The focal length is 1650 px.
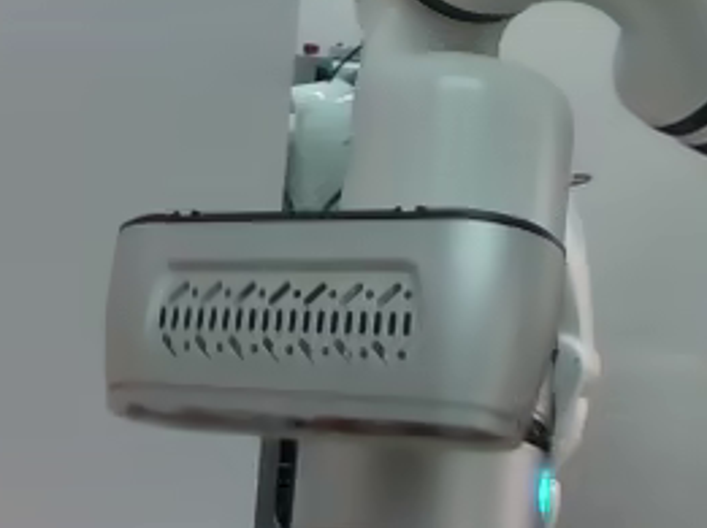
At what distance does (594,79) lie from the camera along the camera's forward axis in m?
2.96

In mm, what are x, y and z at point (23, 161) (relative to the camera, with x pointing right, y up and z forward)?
(-164, 51, 809)

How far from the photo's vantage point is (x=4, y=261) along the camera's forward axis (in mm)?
810

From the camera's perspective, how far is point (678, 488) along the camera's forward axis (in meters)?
3.02

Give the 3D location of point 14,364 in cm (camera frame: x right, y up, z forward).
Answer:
(-16.8, -5.1, 81.3)

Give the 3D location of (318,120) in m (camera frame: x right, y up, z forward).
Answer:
(-0.051, 0.213, 2.453)

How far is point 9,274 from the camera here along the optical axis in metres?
0.81

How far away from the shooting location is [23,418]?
81.5 centimetres

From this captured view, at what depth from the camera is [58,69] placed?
80.8 centimetres

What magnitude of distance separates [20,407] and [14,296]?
5.6 cm

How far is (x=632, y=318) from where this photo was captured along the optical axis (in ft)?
9.83

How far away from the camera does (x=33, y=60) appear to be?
2.647ft

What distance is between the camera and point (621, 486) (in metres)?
3.02
